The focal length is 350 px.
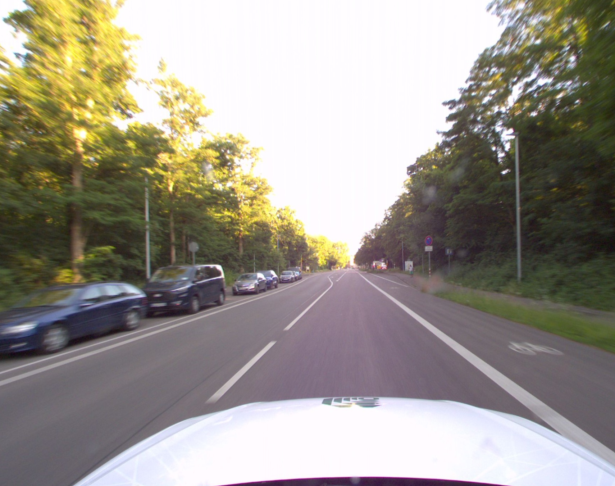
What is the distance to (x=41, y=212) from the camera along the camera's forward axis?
66.2 feet

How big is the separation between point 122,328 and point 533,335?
10.8 m

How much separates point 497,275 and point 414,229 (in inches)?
623

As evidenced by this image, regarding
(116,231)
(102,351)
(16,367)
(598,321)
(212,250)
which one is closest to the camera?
(598,321)

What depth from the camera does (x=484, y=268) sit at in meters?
23.8

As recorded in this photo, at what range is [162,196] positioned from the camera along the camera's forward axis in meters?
29.8

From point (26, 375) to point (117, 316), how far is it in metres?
3.81

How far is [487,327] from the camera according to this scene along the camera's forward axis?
8.39 meters

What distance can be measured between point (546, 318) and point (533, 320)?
771mm

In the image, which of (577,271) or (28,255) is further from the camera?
(28,255)

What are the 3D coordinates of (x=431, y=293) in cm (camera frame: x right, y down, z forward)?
(729, 289, 1952)

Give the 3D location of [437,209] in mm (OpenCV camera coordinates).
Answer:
(12276, -3086, 31638)

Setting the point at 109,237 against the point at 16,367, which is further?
the point at 109,237

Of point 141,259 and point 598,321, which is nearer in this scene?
point 598,321

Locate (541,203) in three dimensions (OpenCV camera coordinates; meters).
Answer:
(13.07, -2.20, 18.28)

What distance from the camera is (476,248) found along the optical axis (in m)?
28.4

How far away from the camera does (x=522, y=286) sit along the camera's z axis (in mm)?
16406

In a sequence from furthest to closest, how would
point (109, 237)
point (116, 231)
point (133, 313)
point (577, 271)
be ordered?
1. point (116, 231)
2. point (109, 237)
3. point (577, 271)
4. point (133, 313)

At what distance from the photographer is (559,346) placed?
20.2ft

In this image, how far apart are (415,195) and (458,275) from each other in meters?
11.0

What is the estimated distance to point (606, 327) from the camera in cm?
656

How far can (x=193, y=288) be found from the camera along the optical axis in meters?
14.1

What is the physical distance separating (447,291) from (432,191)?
68.2 ft
